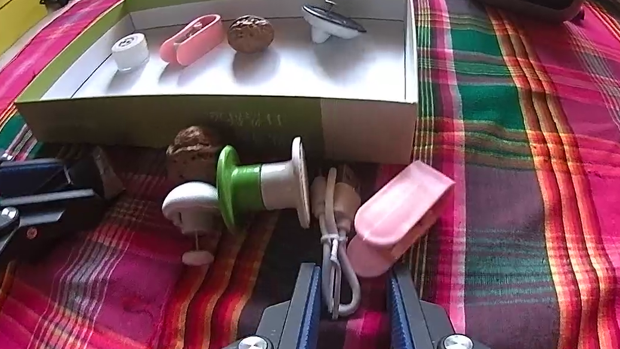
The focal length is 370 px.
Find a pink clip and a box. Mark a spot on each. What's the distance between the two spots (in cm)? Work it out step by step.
Pink clip: pixel (406, 206), depth ≈ 12.3 cm
Box: pixel (347, 98), depth ≈ 13.8 cm
Offset in the image plane ≈ 4.5 cm
Depth offset = 13.8 - 12.3 = 1.5 cm
Straight-line distance = √(offset in the image plane² + depth offset²) = √(4.5² + 1.5²) = 4.7 cm
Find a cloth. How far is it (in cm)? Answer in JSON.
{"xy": [602, 230], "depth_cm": 13.8}
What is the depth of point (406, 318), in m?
0.088
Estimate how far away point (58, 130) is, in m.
0.168
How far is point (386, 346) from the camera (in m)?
0.113
